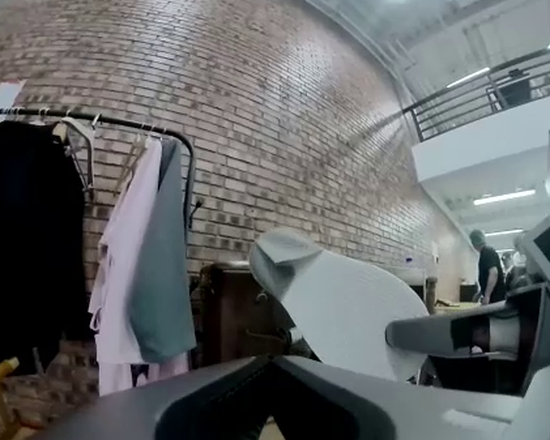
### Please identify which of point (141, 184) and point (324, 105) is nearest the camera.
point (141, 184)

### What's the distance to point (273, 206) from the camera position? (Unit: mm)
1108

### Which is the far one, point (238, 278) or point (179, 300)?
point (238, 278)

